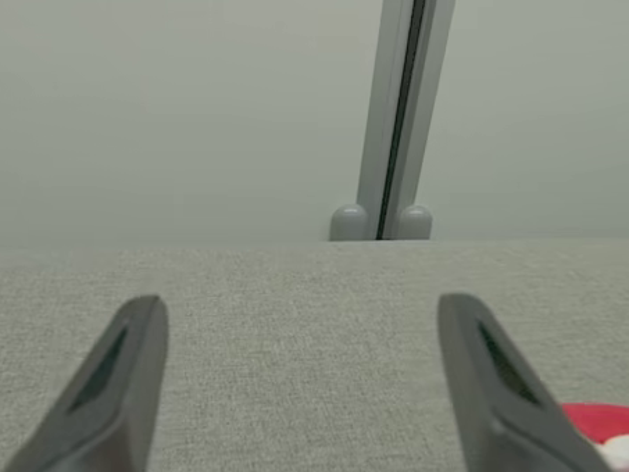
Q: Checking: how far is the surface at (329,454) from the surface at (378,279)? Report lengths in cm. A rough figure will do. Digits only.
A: 14
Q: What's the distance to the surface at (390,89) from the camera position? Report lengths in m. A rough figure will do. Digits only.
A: 0.69
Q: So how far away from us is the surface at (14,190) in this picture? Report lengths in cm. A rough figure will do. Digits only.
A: 67
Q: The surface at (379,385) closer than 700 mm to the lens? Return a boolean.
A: true
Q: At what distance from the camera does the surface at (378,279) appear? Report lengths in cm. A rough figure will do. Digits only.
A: 37
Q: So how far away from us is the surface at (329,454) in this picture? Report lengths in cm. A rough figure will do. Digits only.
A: 24
